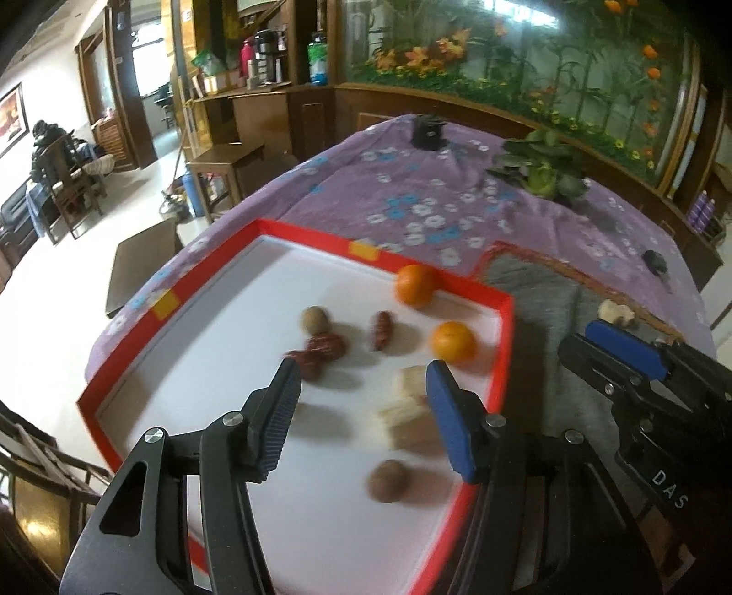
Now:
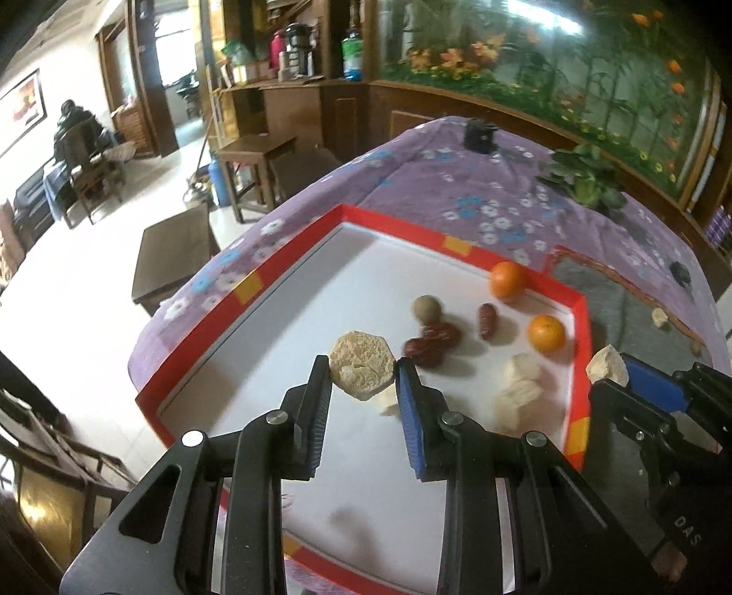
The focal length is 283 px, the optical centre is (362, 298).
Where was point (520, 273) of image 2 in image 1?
[427, 276]
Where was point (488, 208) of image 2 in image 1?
[421, 207]
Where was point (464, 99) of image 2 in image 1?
[430, 97]
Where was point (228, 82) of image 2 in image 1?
[200, 92]
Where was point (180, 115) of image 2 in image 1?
[158, 126]
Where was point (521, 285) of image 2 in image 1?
[429, 289]
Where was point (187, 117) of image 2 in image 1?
[165, 127]
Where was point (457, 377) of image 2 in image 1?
[339, 391]
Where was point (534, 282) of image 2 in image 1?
[449, 284]
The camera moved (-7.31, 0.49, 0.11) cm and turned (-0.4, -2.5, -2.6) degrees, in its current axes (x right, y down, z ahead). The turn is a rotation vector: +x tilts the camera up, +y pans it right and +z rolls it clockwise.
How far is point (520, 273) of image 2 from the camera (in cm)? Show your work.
Same point in image 1: (427, 276)
Lens distortion: too large to triangulate
Depth by eye ≈ 21.0 cm
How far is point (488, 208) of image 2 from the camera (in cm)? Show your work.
Same point in image 1: (421, 207)
Lens distortion: too large to triangulate
Depth by eye ≈ 33.6 cm
